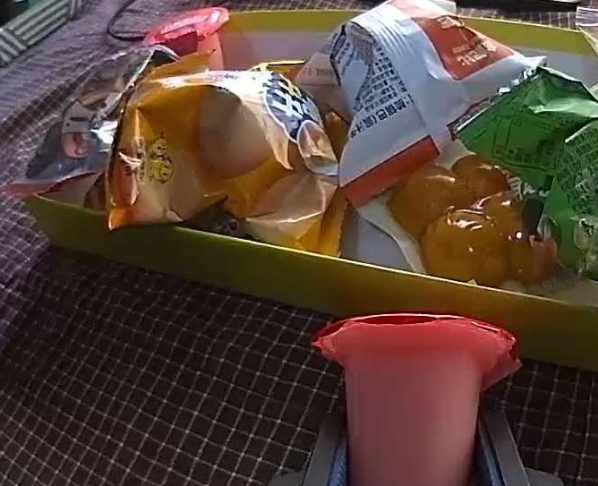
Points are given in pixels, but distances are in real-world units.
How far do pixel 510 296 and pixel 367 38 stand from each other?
0.108 meters

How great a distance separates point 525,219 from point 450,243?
0.077 feet

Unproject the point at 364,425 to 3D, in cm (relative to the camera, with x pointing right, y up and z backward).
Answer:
(1.3, -3.7, -10.6)

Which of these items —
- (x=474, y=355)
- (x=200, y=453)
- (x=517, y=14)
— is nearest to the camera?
(x=474, y=355)

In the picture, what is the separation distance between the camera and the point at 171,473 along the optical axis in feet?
0.488

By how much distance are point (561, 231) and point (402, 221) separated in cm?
6.1

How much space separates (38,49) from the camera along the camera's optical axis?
0.454 m

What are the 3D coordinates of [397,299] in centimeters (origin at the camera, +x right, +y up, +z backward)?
(2.6, -1.5, -14.8)

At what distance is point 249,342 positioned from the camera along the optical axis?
0.570 ft

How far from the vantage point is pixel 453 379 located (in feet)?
0.341

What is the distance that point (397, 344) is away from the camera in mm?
107

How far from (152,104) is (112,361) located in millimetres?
86

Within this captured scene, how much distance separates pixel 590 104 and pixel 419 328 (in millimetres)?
79

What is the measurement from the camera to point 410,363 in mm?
106

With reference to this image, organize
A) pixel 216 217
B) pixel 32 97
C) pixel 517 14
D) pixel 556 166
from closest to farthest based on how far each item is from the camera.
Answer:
1. pixel 556 166
2. pixel 216 217
3. pixel 517 14
4. pixel 32 97

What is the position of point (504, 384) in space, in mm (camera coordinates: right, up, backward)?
(57, -40, -143)

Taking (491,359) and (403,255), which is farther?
(403,255)

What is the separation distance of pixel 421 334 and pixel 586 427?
0.065 meters

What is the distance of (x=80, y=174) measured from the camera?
0.193 meters

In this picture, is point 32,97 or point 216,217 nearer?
point 216,217

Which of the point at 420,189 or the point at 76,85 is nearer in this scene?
the point at 420,189

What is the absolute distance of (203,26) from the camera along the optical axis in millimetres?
259

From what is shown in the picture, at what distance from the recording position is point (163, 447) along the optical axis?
155mm
